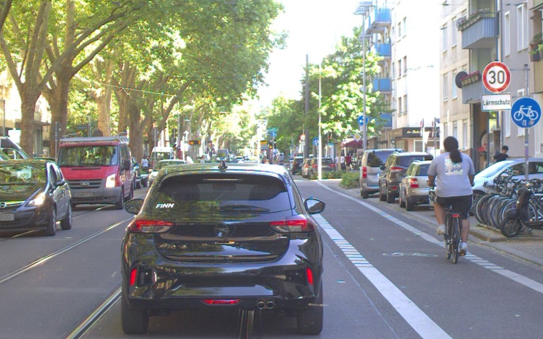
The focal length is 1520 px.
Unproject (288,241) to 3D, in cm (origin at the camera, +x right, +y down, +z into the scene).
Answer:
(13, 57, 1204)

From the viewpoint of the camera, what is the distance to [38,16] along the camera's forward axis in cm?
7402

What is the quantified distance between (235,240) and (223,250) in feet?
0.78

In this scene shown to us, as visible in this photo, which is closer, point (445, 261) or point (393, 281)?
point (393, 281)

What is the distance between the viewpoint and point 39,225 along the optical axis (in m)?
28.7

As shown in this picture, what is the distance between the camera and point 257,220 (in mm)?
11995

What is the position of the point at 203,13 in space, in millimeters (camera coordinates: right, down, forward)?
(-3305, -7519, 73501)

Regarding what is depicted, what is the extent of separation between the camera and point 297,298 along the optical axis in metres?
12.0

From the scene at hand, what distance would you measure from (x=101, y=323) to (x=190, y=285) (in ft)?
7.00

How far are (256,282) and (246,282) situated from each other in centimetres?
9

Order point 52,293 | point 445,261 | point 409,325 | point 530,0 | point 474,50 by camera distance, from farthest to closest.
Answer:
1. point 474,50
2. point 530,0
3. point 445,261
4. point 52,293
5. point 409,325

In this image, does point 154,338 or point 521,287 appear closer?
point 154,338

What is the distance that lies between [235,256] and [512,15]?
56201 mm

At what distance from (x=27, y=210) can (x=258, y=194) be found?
1658cm

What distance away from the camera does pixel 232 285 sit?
1188cm

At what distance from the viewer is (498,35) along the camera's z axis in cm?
6874

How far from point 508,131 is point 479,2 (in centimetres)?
1256

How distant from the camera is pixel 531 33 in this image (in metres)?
60.2

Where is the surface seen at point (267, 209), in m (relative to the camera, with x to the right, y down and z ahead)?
(-0.03, 0.32, 12.11)

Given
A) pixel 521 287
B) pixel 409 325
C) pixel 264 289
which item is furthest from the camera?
pixel 521 287

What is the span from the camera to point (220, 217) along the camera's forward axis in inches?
476

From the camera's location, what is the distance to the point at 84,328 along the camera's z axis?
13380 mm

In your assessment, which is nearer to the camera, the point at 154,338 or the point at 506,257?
the point at 154,338
